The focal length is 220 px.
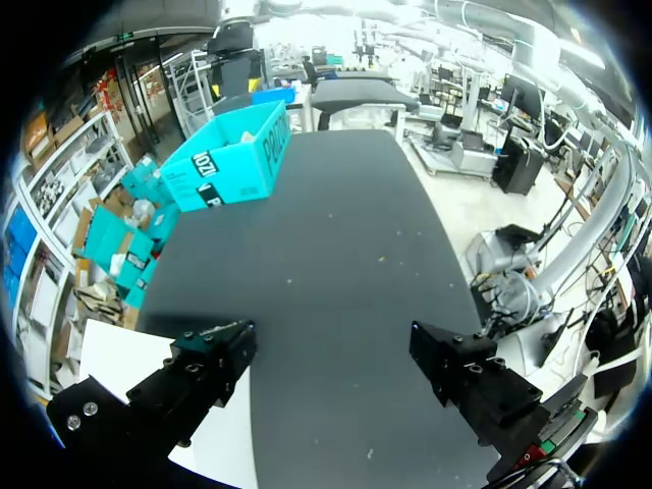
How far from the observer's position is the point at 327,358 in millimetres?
282

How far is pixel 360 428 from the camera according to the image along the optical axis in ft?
0.70

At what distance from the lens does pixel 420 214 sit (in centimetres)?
44.1

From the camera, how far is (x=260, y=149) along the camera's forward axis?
16.87 inches

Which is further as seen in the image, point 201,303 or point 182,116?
point 182,116

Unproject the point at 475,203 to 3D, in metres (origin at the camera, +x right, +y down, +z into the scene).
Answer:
(1.218, -0.402, 1.516)

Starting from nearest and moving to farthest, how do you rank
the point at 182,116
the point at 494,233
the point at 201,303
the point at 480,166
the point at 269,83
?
the point at 201,303
the point at 494,233
the point at 269,83
the point at 480,166
the point at 182,116

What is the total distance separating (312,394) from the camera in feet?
0.82

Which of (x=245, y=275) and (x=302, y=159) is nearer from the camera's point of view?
(x=245, y=275)

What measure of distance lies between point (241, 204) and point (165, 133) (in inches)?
141.82

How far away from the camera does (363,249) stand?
39.5 cm

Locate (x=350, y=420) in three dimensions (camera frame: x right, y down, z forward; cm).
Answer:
(2.5, 22.9, 22.3)

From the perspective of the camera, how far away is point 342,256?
38.8cm

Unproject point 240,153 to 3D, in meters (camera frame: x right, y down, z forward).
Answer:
(-0.195, -0.208, 0.398)

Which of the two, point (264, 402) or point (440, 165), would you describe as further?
point (440, 165)

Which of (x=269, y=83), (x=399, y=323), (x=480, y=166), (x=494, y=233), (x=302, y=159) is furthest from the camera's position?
(x=480, y=166)

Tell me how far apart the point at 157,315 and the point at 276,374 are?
293mm

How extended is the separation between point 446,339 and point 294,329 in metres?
0.27

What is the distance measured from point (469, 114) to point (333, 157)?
1.92 m

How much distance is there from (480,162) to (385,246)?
6.348ft

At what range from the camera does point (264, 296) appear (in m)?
0.35

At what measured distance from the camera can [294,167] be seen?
1.922 feet

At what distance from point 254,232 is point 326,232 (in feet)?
0.51
